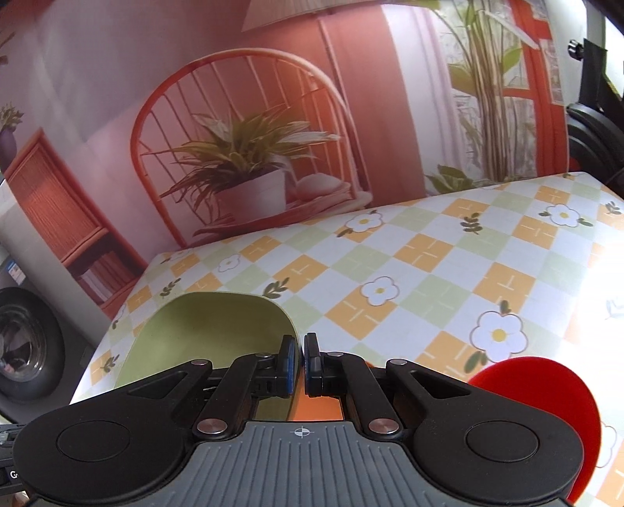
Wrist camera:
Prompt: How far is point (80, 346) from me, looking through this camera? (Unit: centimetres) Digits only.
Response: 112.2

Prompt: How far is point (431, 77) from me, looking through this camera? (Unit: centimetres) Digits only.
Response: 38.7

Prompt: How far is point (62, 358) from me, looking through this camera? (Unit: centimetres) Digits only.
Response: 95.9

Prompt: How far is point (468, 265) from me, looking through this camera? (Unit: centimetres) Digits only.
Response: 29.0

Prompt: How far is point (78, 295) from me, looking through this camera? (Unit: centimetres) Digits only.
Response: 102.8

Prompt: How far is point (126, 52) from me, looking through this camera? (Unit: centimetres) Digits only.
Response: 31.9

